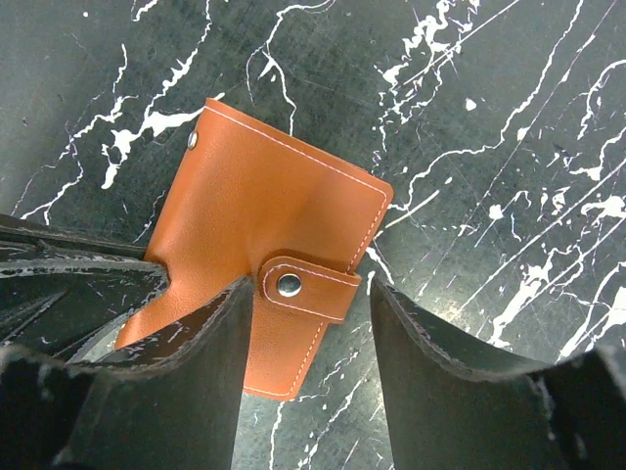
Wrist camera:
Q: Estimate how far from the lens the point at x=531, y=289 is. Answer in m. A rough figure will do. Number only.
A: 0.18
Q: Measure the straight-line distance from the point at x=420, y=326 to the point at x=601, y=54. Answer in m. A rough figure will do. Number only.
A: 0.16
Q: Please report the distance between the lens and the point at x=420, y=326. Answer in m. A rough figure will do. Number only.
A: 0.09
Q: Tell me how far into the scene the point at x=264, y=113 sits, measured from the camera. Answer in m. A rough figure will do. Number only.
A: 0.16
Q: Could you check which is nearer to the camera, the point at x=243, y=334 or the point at x=601, y=54?
A: point at x=243, y=334
Q: What distance is the point at x=121, y=78 from the camera at (m)? A rough figure will do. Number only.
A: 0.16
Q: How far away from the viewer does the point at x=393, y=397 sit (m)? A rough figure will do. Number only.
A: 0.11
